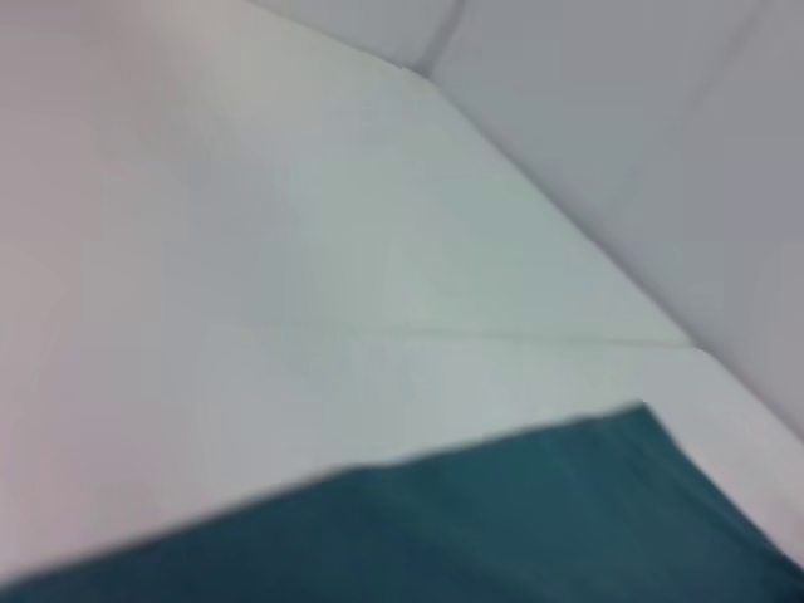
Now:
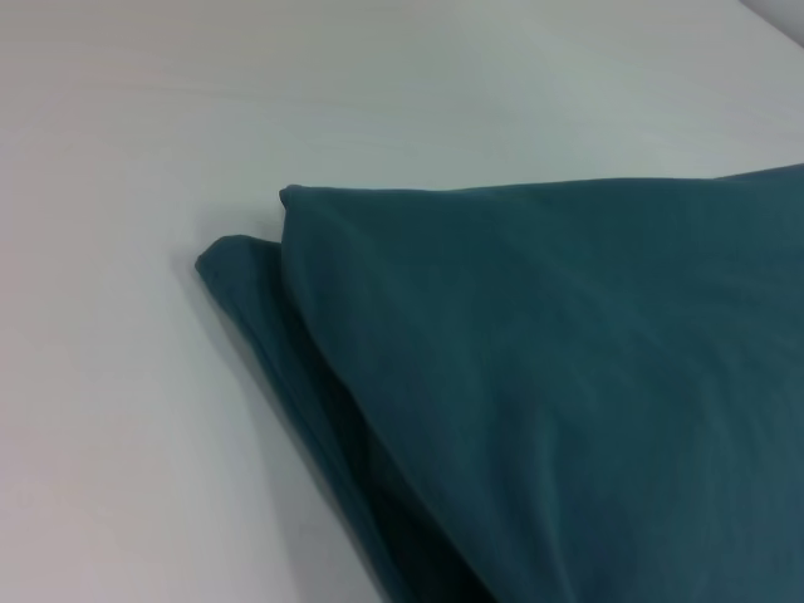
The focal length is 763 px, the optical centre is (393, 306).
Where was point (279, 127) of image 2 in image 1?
[69, 346]
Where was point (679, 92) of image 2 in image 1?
[477, 289]
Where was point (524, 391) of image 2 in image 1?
out of view
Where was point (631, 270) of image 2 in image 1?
[418, 526]
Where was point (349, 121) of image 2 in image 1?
[150, 334]
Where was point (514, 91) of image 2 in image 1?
[326, 291]
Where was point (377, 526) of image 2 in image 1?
out of view
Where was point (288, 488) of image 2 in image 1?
out of view
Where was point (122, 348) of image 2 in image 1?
out of view
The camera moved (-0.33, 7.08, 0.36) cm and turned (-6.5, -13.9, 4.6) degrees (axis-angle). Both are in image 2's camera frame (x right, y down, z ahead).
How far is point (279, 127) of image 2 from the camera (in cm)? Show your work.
Same point in image 1: (69, 346)
Lens distortion: small
Corrected for the turn = (69, 346) rotated by (6.5, 13.9, -4.6) degrees = (271, 276)
Parallax in y = 276 - 127 = 149 px
Pixels from centre = 276 - 306 = -30 px
Depth = (focal length × move down - pixels from centre × move ahead) / parallax = (763 × 7.08 - (-30) × 0.36) / 149 = (5402.04 - (-10.8)) / 149 = 5412.84 / 149 = 36.3 cm
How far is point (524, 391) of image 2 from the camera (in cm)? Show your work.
Same point in image 1: out of view, so can't triangulate
Depth by eye ≈ 24.4 cm
